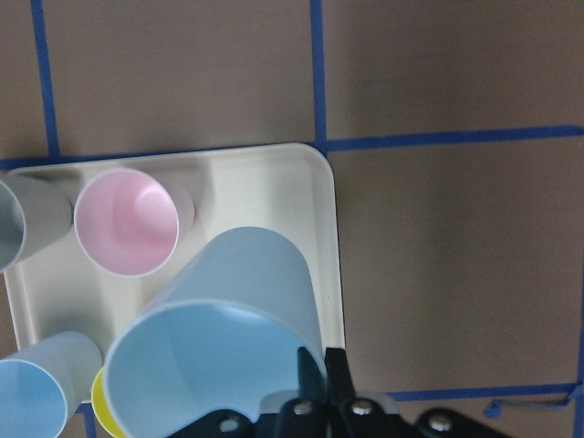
- nearest to cam (the spot at (133, 374)|the spot at (334, 276)): The spot at (133, 374).
- Euclidean the spot at (133, 374)–the spot at (194, 35): 31 centimeters.
- the spot at (171, 167) camera distance: 38 centimeters.
- camera depth of the spot at (83, 338): 39 centimeters.
- estimated depth of the spot at (510, 342): 40 centimeters.
- distance camera to the spot at (91, 412): 42 centimeters.
- the spot at (194, 35) distance to camera: 36 centimeters.
- real distance the spot at (83, 338) to the spot at (171, 167): 18 centimeters.
